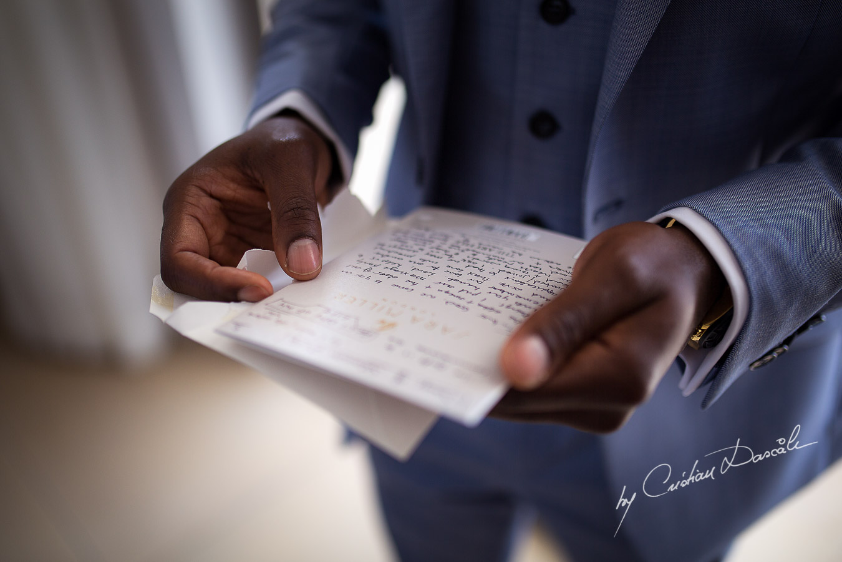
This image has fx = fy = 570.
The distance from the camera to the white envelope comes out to 28.2 centimetres.
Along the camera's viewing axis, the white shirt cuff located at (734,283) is 27.3 centimetres out.
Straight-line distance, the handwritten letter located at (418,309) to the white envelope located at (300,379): 6.9 centimetres.
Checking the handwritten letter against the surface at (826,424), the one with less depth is the handwritten letter.
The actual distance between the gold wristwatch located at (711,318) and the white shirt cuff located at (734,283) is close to 2.9 centimetres.
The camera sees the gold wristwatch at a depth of 29.6 centimetres.
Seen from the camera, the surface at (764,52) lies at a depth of 34.5 centimetres.
